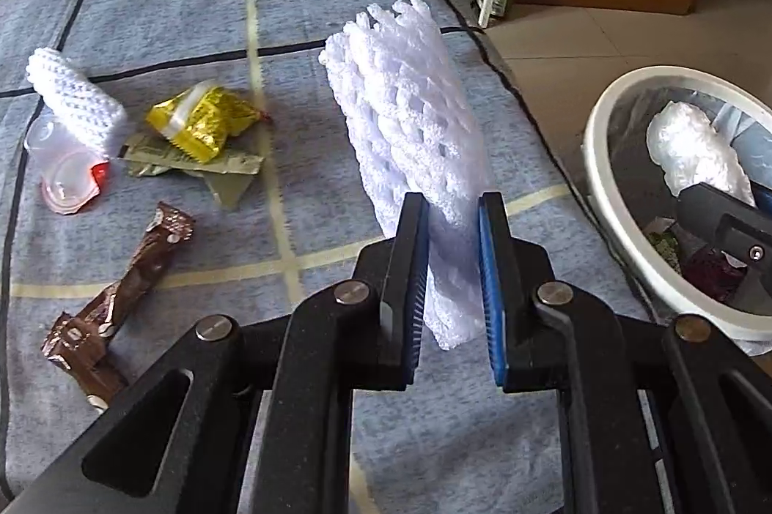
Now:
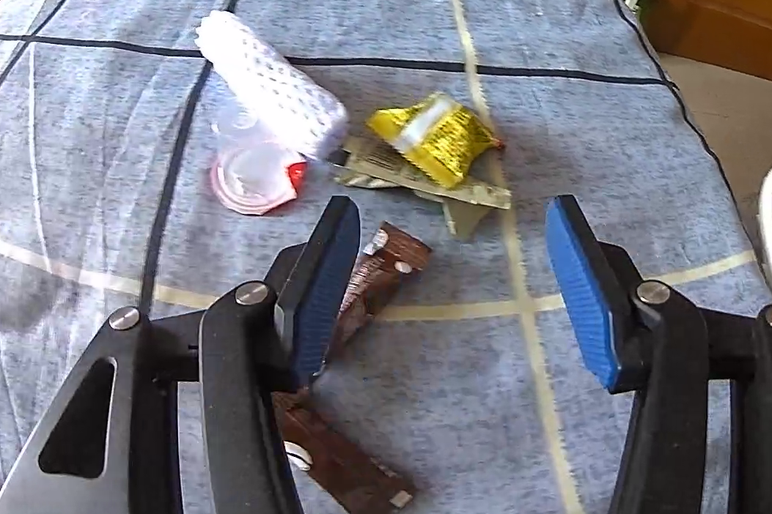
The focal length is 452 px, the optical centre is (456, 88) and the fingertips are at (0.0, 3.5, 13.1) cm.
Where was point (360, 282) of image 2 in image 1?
[136, 255]
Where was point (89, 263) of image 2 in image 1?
out of view
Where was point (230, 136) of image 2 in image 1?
[54, 152]
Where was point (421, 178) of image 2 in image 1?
[184, 158]
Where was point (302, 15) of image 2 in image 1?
[116, 36]
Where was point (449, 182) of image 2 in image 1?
[206, 158]
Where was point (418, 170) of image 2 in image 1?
[181, 152]
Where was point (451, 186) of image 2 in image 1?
[207, 161]
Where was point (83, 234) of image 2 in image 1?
out of view
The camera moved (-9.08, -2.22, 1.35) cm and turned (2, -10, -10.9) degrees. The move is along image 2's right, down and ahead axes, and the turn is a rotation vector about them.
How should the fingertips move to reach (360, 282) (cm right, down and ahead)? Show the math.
Same point in image 1: (136, 255)
Lens distortion: too large to triangulate
Depth by eye: about 16.9 cm
Right of the camera: about -3.9 cm
Down from the camera: about 7.9 cm
From the fingertips = (right, down, depth) - fingertips = (-3.9, 7.9, 16.9) - (0.0, 3.5, 13.1) = (-3.9, 4.4, 3.8) cm
Would closing now pinch that exact spot? no
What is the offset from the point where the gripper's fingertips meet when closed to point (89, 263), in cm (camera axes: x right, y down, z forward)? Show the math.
Same point in image 1: out of view, so can't triangulate
Depth by eye: about 14.4 cm
Right of the camera: about -16.9 cm
Down from the camera: about 8.1 cm
From the fingertips = (right, down, depth) - fingertips = (-16.9, 8.1, 14.4) - (0.0, 3.5, 13.1) = (-16.9, 4.6, 1.3) cm
Would closing now pinch that exact spot? no
